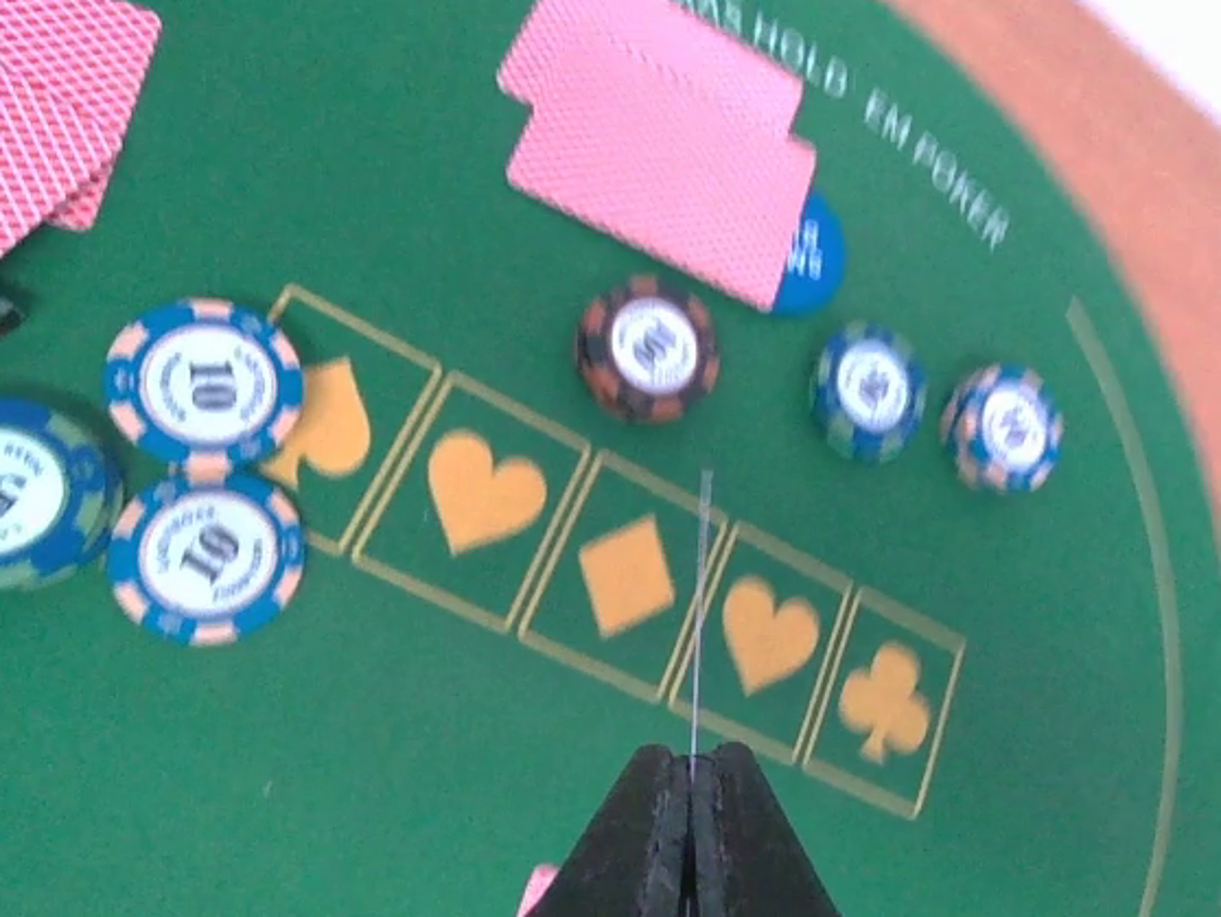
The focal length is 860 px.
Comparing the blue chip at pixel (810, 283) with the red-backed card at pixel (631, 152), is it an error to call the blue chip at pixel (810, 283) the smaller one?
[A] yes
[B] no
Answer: [B] no
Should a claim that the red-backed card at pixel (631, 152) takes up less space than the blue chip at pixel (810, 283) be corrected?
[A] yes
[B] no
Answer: [A] yes
